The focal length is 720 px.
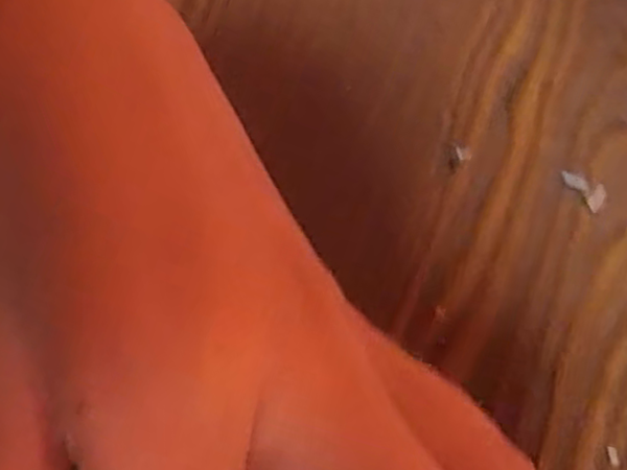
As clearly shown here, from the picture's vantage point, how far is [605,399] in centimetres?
22.3

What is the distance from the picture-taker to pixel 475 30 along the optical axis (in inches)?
11.83

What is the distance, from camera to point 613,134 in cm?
27.7

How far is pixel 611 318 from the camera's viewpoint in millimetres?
237

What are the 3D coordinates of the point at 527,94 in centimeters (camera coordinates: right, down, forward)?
(8.4, -5.6, 28.5)

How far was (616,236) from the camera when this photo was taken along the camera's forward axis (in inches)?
9.96

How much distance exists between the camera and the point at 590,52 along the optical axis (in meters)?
0.30

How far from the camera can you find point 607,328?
234 millimetres

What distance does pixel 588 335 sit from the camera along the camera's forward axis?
0.23m

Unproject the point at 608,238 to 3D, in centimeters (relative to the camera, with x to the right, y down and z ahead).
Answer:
(10.1, 0.1, 25.3)

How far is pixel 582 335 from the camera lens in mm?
232

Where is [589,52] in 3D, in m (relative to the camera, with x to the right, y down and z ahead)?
(0.116, -0.077, 0.302)
